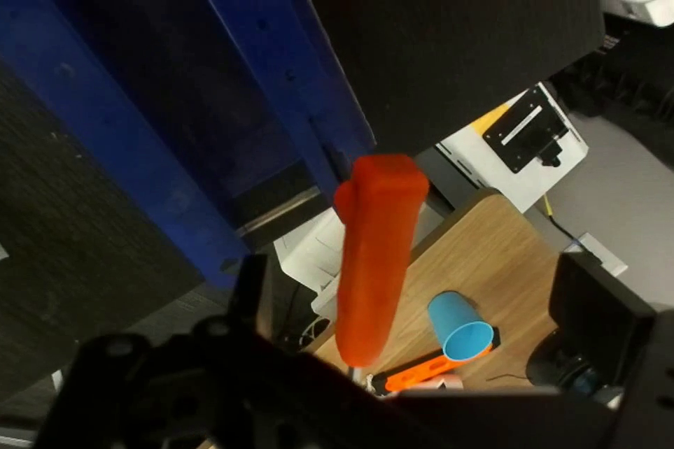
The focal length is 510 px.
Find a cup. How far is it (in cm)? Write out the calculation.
Pixel: (464, 333)
Edges: (430, 302), (480, 353)
Span in the image = sqrt((480 - 430)^2 + (353 - 302)^2) = 71 px
Real span: about 10.4 cm
Distance = focal length * real span / span in the image = 510 * 10.4 / 71 = 74.7 cm
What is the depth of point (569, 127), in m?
1.070
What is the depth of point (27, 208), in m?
0.288
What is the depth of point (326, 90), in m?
0.211
